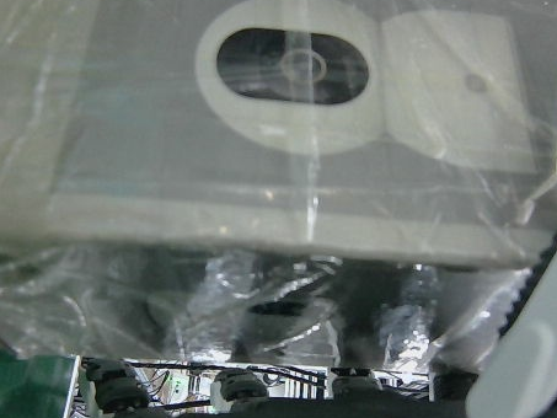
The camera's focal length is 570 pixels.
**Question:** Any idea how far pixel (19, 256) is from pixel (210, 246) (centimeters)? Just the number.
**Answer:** 4.6

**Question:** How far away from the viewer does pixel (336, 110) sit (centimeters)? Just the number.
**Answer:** 15.5

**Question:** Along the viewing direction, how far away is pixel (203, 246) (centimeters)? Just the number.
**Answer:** 13.5

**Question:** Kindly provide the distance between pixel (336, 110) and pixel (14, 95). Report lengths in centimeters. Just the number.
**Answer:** 8.3

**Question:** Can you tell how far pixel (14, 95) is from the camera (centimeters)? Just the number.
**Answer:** 14.8

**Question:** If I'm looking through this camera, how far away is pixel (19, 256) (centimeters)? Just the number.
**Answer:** 13.7

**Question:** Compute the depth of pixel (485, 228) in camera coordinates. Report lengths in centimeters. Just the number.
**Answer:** 14.0

